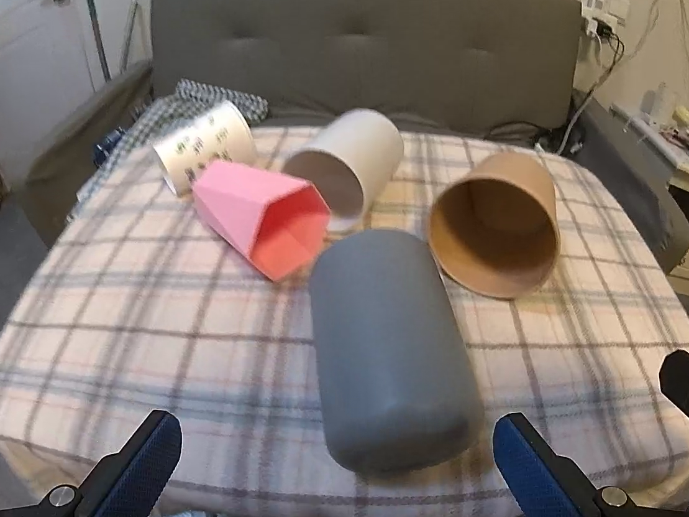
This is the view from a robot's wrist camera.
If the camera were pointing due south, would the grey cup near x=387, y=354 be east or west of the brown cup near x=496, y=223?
east
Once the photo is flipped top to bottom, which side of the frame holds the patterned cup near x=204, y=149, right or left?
left
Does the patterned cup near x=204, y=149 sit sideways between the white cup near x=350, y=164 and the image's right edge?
no
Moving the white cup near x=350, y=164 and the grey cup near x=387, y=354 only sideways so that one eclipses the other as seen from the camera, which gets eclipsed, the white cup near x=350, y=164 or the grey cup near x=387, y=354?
the white cup
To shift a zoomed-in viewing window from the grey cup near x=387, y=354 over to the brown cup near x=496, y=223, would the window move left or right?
right
